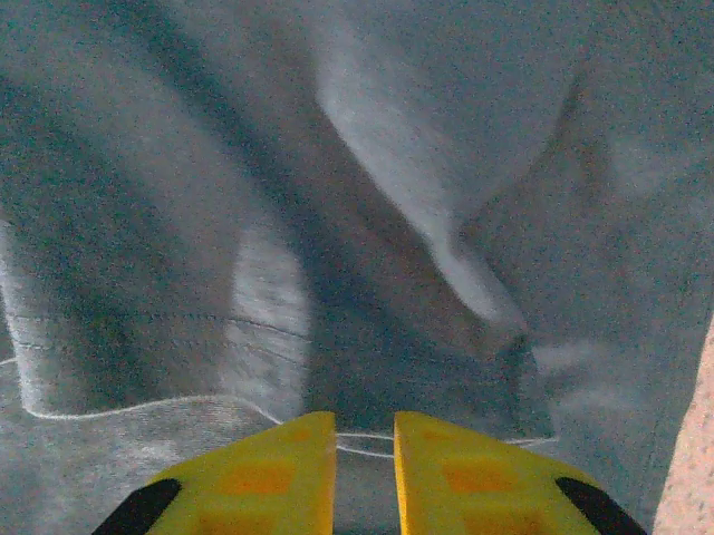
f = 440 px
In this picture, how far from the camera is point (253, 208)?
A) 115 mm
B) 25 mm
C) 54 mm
A)
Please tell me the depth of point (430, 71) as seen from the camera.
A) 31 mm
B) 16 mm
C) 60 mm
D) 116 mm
D)
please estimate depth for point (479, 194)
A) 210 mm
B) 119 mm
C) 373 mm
B)
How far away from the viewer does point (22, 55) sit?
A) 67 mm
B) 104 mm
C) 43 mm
B)
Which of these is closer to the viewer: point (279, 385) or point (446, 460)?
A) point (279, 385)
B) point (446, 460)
B)
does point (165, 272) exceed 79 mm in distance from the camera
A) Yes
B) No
A)
